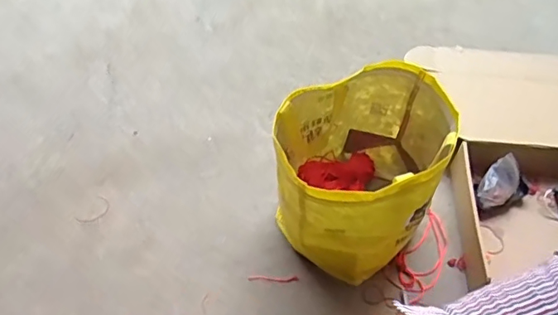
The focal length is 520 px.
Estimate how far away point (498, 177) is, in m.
0.86
